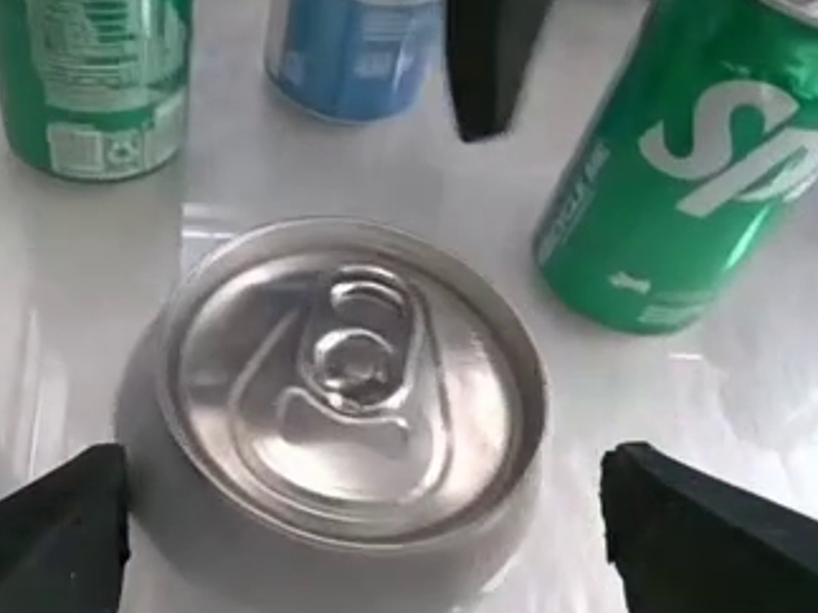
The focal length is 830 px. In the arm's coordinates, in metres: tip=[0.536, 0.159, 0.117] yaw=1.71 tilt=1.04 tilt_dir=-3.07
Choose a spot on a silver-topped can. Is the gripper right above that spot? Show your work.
Silver-topped can: at (335, 393)
Spot straight below the gripper: (374, 476)
Gap right in the image ≈ -0.006 m
Gap up in the image ≈ 0.008 m
Image right, in the arm's axes = (cos(yaw), sin(yaw)) = (cos(1.71), sin(1.71)) = (-0.139, 0.990)
Image up, in the arm's axes = (-sin(yaw), cos(yaw)) = (-0.990, -0.139)
Move = gap right × image right + gap up × image up = -0.006 × (-0.139, 0.990) + 0.008 × (-0.990, -0.139) = (-0.007, -0.007) m
Target = tip + move = (0.536, 0.159) + (-0.007, -0.007) = (0.529, 0.152) m
Length of the move = √((-0.007)² + (-0.007)²) = 0.010 m
Lined up (within 0.02 m)? 0.010 < 0.02, so yes
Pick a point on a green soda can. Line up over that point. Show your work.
Green soda can: at (768, 59)
Spot straight below the gripper: (374, 476)
Gap right in the image ≈ 0.106 m
Gap up in the image ≈ 0.124 m
Image right, in the arm's axes = (cos(yaw), sin(yaw)) = (cos(1.71), sin(1.71)) = (-0.139, 0.990)
Image up, in the arm's axes = (-sin(yaw), cos(yaw)) = (-0.990, -0.139)
Move = gap right × image right + gap up × image up = 0.106 × (-0.139, 0.990) + 0.124 × (-0.990, -0.139) = (-0.137, 0.088) m
Target = tip + move = (0.536, 0.159) + (-0.137, 0.088) = (0.399, 0.247) m
Length of the move = √((-0.137)² + 0.088²) = 0.163 m
Already lined up (within 0.02 m)? 0.163 ≥ 0.02, so no
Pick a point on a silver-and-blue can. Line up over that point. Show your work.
Silver-and-blue can: at (358, 13)
Spot straight below the gripper: (374, 476)
Gap right in the image ≈ 0.018 m
Gap up in the image ≈ 0.217 m
Image right, in the arm's axes = (cos(yaw), sin(yaw)) = (cos(1.71), sin(1.71)) = (-0.139, 0.990)
Image up, in the arm's axes = (-sin(yaw), cos(yaw)) = (-0.990, -0.139)
Move = gap right × image right + gap up × image up = 0.018 × (-0.139, 0.990) + 0.217 × (-0.990, -0.139) = (-0.217, -0.012) m
Target = tip + move = (0.536, 0.159) + (-0.217, -0.012) = (0.319, 0.147) m
Length of the move = √((-0.217)² + (-0.012)²) = 0.217 m
Already lined up (within 0.02 m)? 0.217 ≥ 0.02, so no
